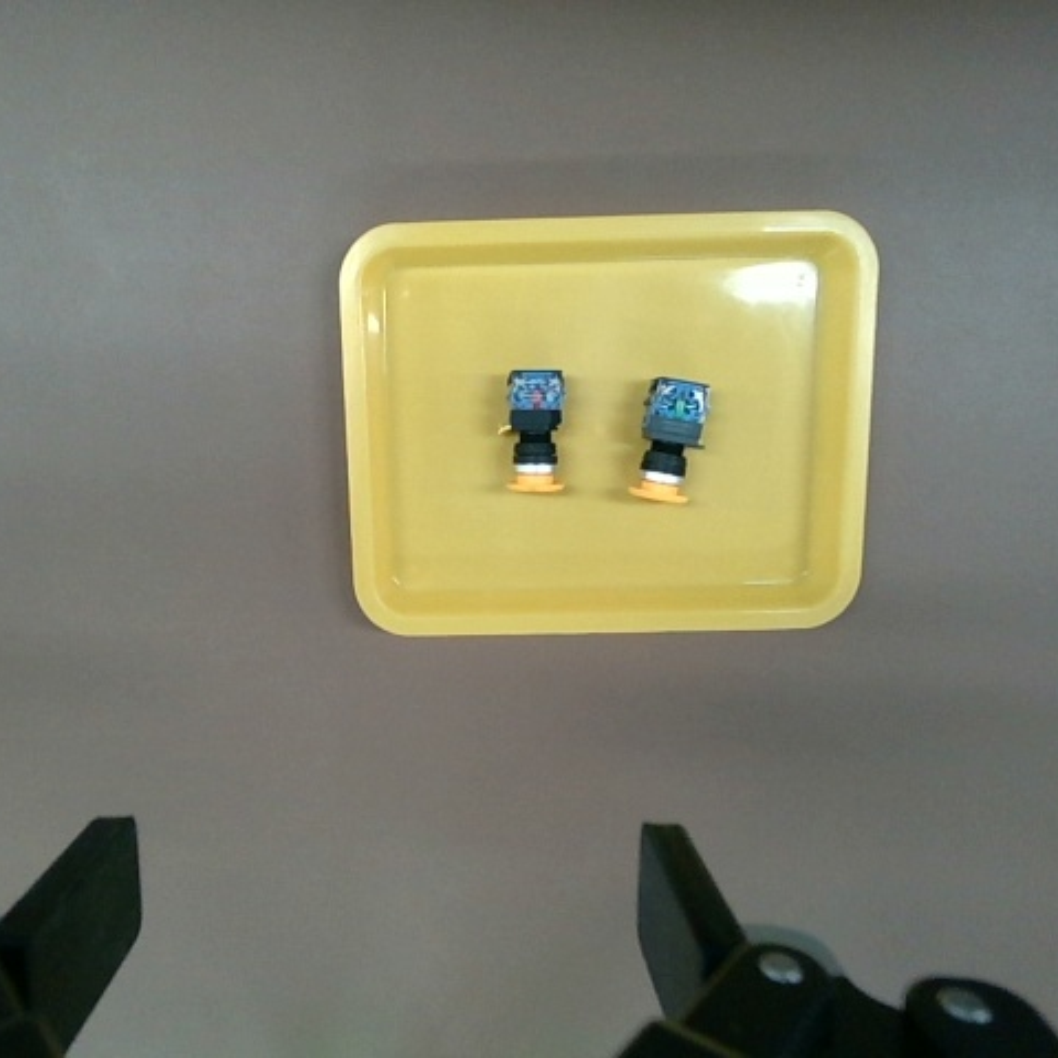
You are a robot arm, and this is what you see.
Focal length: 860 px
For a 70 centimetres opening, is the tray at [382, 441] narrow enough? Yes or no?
yes
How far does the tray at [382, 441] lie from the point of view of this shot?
The depth of the tray at [382, 441] is 22.3 inches.
